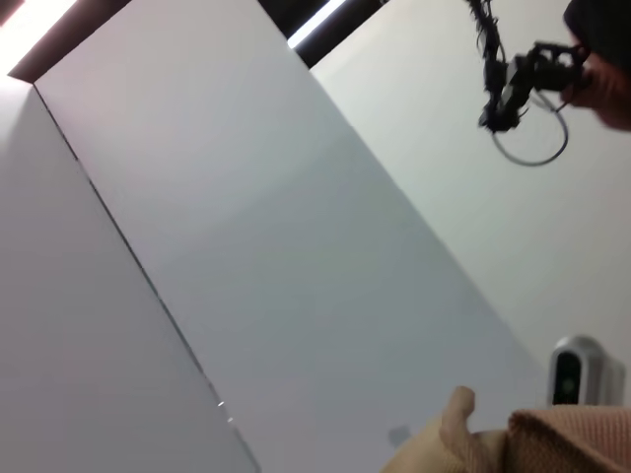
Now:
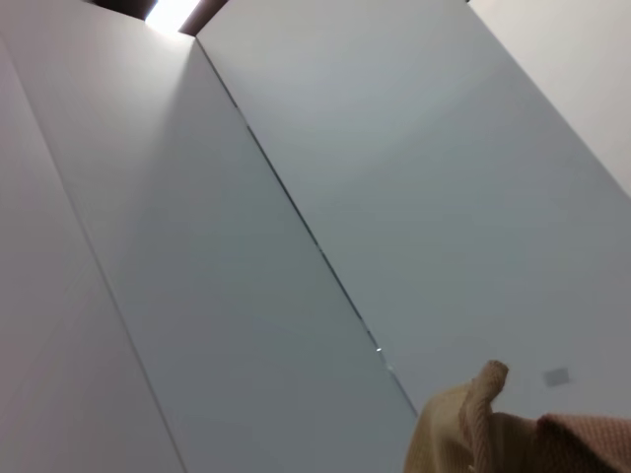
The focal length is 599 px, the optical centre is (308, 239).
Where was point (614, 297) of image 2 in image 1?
[449, 357]
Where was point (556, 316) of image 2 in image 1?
[399, 377]
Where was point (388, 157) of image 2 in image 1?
[241, 219]
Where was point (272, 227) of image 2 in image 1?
[116, 290]
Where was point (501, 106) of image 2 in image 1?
[347, 176]
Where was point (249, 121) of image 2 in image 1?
[93, 176]
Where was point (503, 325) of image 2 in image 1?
[351, 388]
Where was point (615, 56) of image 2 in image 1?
[441, 129]
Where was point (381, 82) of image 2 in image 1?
[233, 145]
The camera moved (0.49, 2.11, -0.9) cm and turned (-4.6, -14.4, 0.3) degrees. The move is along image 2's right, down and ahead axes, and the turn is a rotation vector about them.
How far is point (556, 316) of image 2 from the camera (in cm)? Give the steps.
Same point in image 1: (399, 377)
Lens distortion: small
With the camera's turn undone = (399, 377) rotated by (4.6, 14.4, -0.3) degrees = (561, 334)
Disparity in y = 334 - 316 = 18 px
Pixels from centre = 334 - 239 = 95 px
Depth = (focal length * move down - pixels from centre * move ahead) / disparity = (599 * 2.11 - 95 * (-0.9)) / 18 = (1263.89 - (-85.5)) / 18 = 1349.39 / 18 = 75.0 cm
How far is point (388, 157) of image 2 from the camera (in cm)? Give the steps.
Same point in image 1: (241, 219)
Lens distortion: small
With the camera's turn undone = (241, 219) rotated by (4.6, 14.4, -0.3) degrees = (392, 170)
Disparity in y = 170 - 157 = 13 px
Pixels from centre = 170 - 239 = -69 px
Depth = (focal length * move down - pixels from centre * move ahead) / disparity = (599 * 2.11 - (-69) * (-0.9)) / 13 = (1263.89 - 62.1) / 13 = 1201.79 / 13 = 92.4 cm
